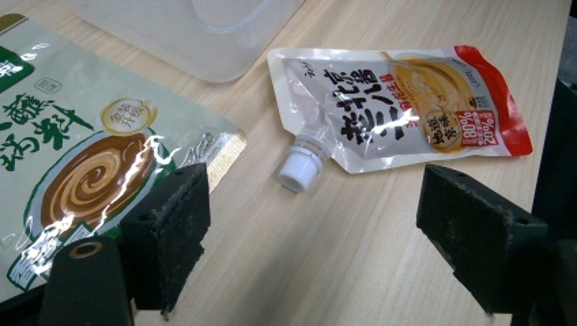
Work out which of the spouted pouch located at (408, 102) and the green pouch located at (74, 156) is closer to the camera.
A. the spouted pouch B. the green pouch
B
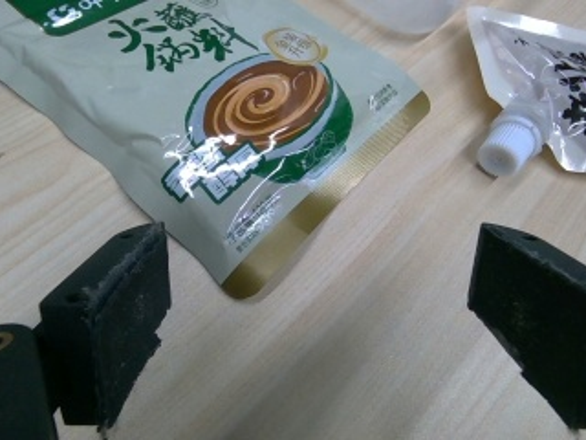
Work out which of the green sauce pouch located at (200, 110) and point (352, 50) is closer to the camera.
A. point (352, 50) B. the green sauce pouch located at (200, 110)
B
